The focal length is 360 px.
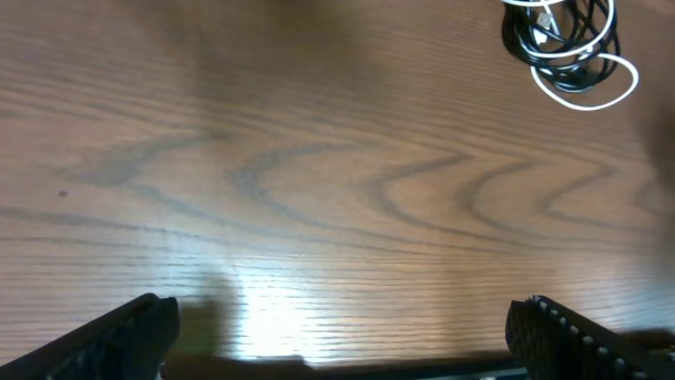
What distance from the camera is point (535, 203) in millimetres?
368

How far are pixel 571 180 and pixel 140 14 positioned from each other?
42.7cm

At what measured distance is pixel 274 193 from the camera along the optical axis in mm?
297

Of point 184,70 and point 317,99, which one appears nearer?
point 184,70

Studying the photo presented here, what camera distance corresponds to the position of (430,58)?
1.065 feet

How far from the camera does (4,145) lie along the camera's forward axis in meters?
0.247

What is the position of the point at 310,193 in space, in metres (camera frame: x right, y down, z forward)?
(-0.022, 0.003, 0.305)

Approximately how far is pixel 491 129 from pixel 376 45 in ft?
0.455

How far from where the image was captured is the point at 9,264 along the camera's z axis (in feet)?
0.830

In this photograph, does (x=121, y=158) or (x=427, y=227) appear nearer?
(x=121, y=158)

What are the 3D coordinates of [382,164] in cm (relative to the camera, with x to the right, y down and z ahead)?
(4.1, -2.3, 32.0)

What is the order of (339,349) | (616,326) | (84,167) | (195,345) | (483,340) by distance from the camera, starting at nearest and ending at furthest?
(84,167) < (195,345) < (339,349) < (483,340) < (616,326)

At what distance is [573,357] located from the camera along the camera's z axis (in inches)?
2.56

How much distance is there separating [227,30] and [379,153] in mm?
157

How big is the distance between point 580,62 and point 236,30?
0.313 meters

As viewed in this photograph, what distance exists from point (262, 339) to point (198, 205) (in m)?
0.124

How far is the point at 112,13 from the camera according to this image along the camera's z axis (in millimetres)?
258

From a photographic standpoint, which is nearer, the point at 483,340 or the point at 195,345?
the point at 195,345

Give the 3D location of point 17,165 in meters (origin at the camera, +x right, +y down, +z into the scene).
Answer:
(-0.220, -0.017, 0.250)

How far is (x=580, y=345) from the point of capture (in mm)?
67

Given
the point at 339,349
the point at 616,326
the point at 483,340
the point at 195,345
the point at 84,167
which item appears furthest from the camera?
the point at 616,326

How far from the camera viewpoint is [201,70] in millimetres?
276

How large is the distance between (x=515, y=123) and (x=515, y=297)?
0.590ft
